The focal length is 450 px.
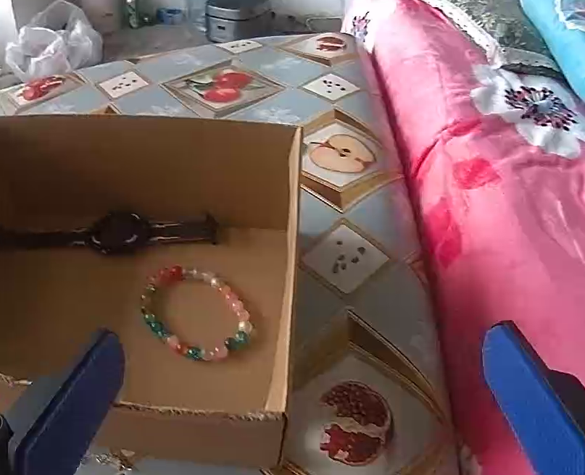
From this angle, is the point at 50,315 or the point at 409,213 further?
the point at 409,213

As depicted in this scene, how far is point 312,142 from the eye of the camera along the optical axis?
484 millimetres

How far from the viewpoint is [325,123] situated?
507 millimetres

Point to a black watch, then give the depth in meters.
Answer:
(117,231), 0.368 meters

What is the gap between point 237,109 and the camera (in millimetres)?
530

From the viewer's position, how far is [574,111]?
0.55m

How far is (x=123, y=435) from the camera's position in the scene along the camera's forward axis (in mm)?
215

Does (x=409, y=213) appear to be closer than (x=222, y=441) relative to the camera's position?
No

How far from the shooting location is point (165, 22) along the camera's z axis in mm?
1927

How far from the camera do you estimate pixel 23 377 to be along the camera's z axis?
0.910ft

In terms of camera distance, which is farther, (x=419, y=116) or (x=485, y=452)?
(x=419, y=116)

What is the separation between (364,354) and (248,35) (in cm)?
166.7

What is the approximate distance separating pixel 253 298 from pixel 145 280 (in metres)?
0.09

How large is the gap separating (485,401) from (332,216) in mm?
211

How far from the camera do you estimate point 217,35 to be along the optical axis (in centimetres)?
170.2

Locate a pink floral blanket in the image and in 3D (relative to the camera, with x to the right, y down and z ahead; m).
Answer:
[559, 222], at (0.255, -0.011, 0.371)

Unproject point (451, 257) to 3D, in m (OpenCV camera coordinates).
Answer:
(0.143, 0.019, 0.384)

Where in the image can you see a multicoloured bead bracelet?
(197, 313)

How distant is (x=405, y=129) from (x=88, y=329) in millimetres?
427

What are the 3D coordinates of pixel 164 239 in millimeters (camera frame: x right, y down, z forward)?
(-110, 2, 373)

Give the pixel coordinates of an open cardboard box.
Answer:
(132, 143)
